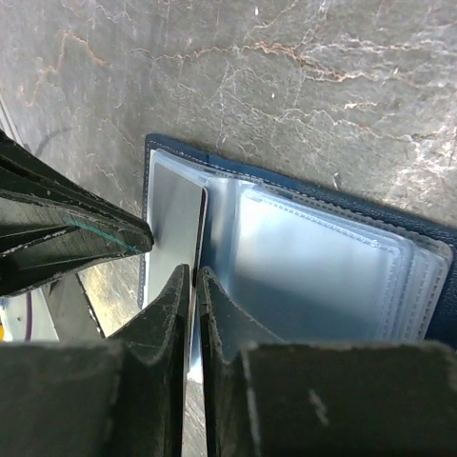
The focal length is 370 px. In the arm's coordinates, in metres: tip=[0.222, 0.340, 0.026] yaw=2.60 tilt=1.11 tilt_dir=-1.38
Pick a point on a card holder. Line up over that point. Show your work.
Card holder: at (456, 318)
Spot straight below the gripper: (223, 267)
Offset right in the image ≈ 0.088 m
Offset up in the image ≈ 0.006 m (measured in the arm's xy plane; from this camera angle, the point appears below the landing spot)
Image right, in the arm's axes = (cos(yaw), sin(yaw)) = (cos(2.60), sin(2.60)) = (-0.857, 0.516)
Image up, in the arm's axes = (-sin(yaw), cos(yaw)) = (-0.516, -0.857)
Move = offset right × image right + offset up × image up = 0.088 × (-0.857, 0.516) + 0.006 × (-0.516, -0.857) = (-0.079, 0.040) m
New position = tip + move = (0.222, 0.340) + (-0.079, 0.040) = (0.143, 0.380) m
Distance to move = √((-0.079)² + 0.040²) = 0.089 m
Lined up already (within 0.02 m)? 0.089 ≥ 0.02, so no
